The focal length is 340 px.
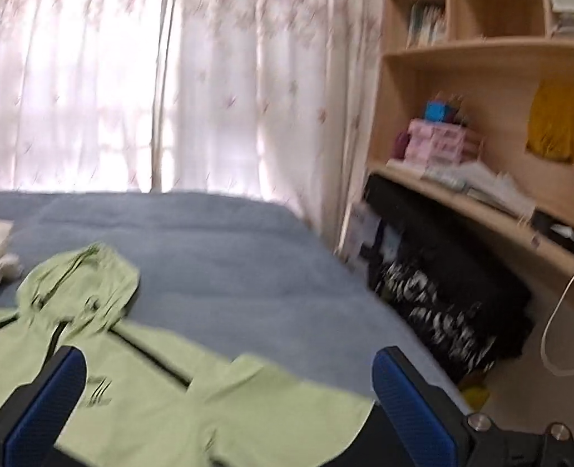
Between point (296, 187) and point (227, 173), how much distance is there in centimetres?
30.0

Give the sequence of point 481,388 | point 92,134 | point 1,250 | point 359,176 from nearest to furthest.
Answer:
point 1,250 → point 481,388 → point 92,134 → point 359,176

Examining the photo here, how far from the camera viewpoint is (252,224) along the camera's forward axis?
1155 mm

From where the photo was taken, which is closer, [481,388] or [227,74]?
[481,388]

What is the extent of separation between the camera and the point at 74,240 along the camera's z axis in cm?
82.1

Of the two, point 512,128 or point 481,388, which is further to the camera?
point 481,388

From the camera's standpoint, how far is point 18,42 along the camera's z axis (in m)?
0.938

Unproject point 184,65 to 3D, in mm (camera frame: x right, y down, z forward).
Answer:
(-388, -685, 1212)

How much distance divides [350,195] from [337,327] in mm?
887

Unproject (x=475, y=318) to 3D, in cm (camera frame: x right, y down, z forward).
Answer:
(54.6, 22.8, 84.7)

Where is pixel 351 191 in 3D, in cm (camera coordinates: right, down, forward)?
(28.7, -18.4, 148.7)

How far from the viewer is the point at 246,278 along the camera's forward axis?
825mm

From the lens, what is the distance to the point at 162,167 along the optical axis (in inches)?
54.53

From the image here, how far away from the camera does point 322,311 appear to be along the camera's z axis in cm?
75.0

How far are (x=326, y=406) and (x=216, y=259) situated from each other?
0.512m

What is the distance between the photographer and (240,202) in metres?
1.341

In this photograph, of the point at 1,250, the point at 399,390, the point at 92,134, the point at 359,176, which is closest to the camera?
the point at 399,390

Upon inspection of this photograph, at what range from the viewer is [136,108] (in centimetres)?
124.3

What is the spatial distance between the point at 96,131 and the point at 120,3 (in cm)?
57.6

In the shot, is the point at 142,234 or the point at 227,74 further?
the point at 227,74

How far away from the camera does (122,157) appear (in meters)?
1.302

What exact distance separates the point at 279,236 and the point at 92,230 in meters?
0.590

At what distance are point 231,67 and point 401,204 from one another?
2.740 ft
